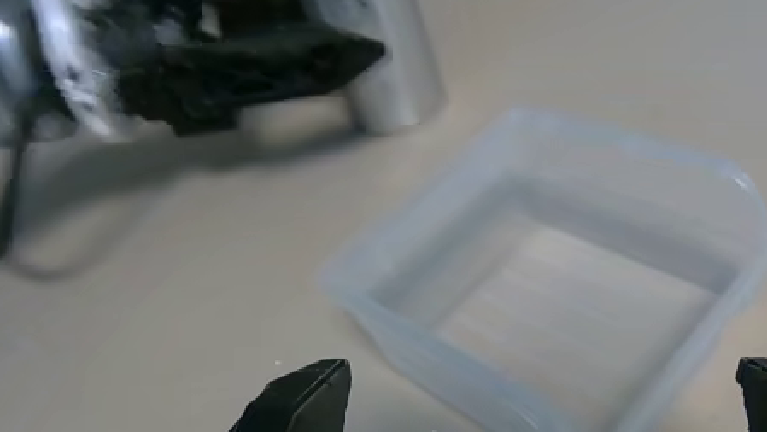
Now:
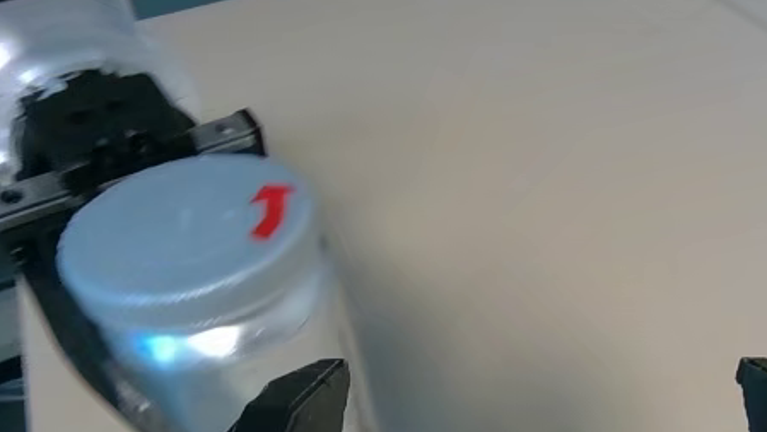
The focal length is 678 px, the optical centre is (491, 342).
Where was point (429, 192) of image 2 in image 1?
hidden
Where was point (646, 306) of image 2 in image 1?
[503, 89]
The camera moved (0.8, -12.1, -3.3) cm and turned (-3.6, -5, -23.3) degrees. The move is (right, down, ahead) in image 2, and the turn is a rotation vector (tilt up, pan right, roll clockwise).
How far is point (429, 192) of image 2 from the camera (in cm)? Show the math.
Same point in image 1: hidden, so can't triangulate
Estimated depth ≈ 47.1 cm
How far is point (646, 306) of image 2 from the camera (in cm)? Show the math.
Same point in image 1: (503, 89)
Lens distortion: small
With the camera's turn undone = (503, 89) rotated by (3.6, 5, 23.3) degrees = (674, 76)
Parallax in y = 76 - 306 = -230 px
Pixels from centre = 76 - 342 = -266 px
Depth = (focal length · move down - pixels from centre · move ahead) / parallax = (678 · (-12.1) - (-266) · (-3.3)) / (-230) = (-8203.8 - 877.8) / (-230) = -9081.6 / (-230) = 39.5 cm
